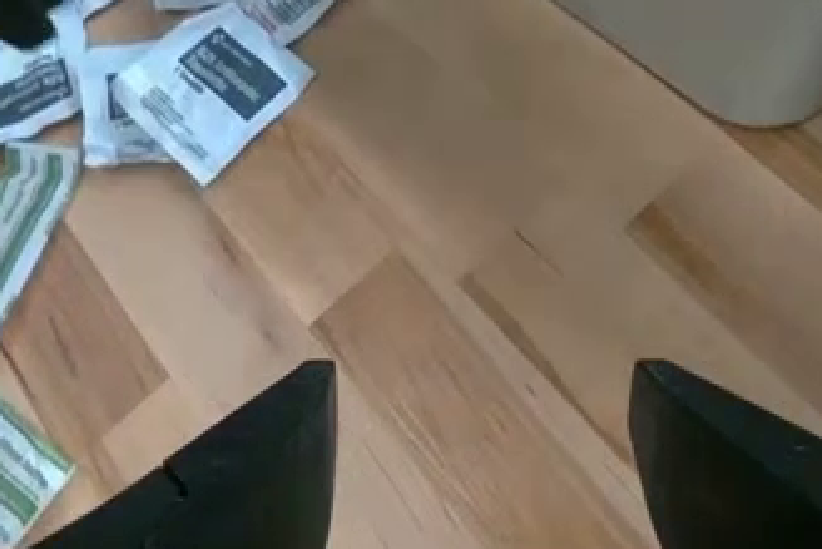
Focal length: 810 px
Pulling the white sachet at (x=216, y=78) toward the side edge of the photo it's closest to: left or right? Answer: left
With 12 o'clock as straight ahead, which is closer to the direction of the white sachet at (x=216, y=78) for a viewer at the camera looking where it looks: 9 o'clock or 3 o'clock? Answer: 9 o'clock
